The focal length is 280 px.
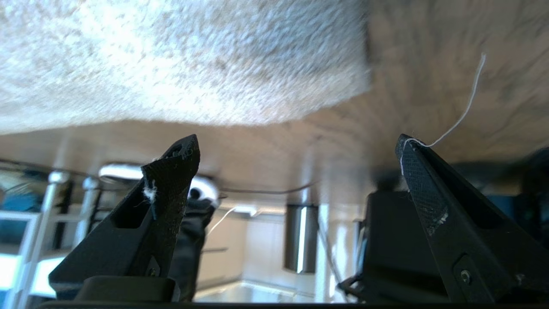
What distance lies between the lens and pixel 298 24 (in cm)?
14.8

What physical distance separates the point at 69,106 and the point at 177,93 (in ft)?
0.477

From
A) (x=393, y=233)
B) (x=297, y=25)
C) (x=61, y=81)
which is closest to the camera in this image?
(x=297, y=25)

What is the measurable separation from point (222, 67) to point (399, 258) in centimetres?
45.1

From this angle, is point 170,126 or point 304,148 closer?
point 170,126

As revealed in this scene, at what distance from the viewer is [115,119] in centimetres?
32.0

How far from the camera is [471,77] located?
7.87 inches

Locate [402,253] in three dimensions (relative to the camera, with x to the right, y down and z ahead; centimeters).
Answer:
(22.6, 16.3, 48.2)

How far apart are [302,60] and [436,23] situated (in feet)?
0.255

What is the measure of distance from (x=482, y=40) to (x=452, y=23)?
29 millimetres

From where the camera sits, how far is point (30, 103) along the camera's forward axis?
29.2cm

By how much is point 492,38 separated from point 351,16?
0.090m

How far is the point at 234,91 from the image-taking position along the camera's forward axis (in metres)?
0.228

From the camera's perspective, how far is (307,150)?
432 millimetres

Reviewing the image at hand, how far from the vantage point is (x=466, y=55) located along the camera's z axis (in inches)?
6.99

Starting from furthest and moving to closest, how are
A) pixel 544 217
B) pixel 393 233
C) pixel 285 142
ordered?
pixel 393 233 → pixel 285 142 → pixel 544 217

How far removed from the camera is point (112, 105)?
10.98 inches

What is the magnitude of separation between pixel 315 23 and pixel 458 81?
130 mm

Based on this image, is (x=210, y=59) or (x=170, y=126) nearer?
(x=210, y=59)

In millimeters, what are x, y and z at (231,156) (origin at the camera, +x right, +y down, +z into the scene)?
(-78, -6, 509)

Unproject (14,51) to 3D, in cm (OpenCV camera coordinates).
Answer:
(-18.8, -7.9, 19.9)

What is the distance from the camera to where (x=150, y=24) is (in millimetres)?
155

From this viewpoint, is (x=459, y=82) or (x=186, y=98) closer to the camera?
(x=459, y=82)
